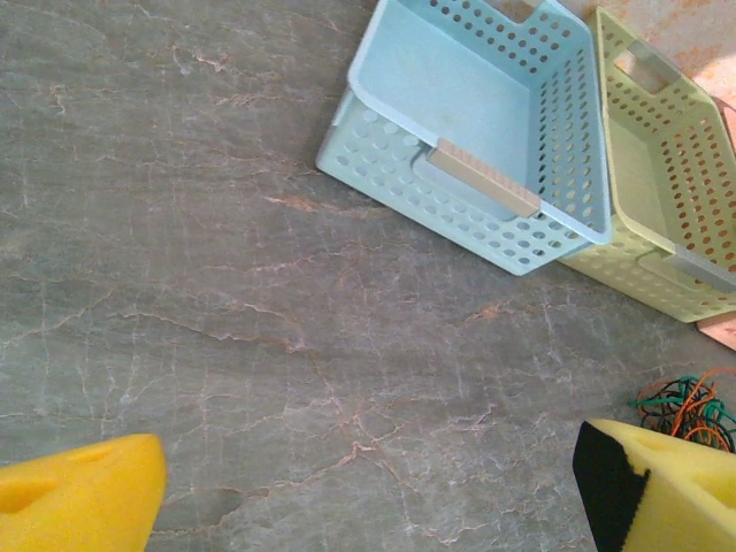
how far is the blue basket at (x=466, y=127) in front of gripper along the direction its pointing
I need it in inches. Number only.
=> 15.0
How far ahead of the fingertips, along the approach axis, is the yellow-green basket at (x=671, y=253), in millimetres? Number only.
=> 256
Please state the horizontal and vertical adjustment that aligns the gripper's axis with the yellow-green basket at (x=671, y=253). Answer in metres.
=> right by 0.234 / down by 0.063
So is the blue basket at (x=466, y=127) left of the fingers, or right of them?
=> right
